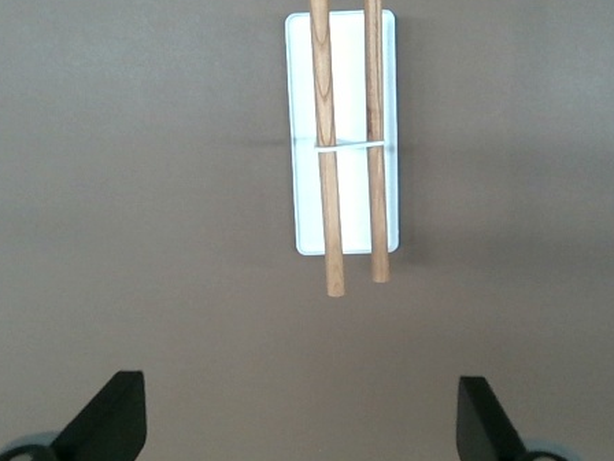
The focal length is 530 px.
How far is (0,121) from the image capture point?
54.8 centimetres

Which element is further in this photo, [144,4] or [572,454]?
[572,454]

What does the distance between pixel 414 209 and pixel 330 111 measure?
18.6 cm

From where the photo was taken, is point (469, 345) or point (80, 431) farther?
point (469, 345)

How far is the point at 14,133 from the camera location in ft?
1.805

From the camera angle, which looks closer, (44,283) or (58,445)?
(58,445)

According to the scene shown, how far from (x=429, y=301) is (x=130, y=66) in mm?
390

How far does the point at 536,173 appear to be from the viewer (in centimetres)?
53.1

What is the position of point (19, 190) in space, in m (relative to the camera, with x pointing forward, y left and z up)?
(0.564, 0.297, 0.043)

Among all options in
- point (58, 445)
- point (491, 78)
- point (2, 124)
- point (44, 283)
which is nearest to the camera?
point (58, 445)

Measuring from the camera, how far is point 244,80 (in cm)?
52.6

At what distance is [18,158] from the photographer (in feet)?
1.824

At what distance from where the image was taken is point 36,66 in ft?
1.749

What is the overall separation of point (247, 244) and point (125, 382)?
0.418 m

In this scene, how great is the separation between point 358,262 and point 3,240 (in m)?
0.376

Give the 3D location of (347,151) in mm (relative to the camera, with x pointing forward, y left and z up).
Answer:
(503, -39, 75)

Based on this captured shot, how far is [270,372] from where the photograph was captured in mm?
598

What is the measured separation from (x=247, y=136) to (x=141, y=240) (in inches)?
6.22

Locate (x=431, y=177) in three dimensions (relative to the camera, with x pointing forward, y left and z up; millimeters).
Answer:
(538, -128, 54)

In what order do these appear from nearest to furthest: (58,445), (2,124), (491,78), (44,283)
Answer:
(58,445) < (491,78) < (2,124) < (44,283)

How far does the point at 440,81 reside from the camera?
51.5 cm

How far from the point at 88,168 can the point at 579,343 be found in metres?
0.555

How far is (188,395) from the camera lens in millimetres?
609
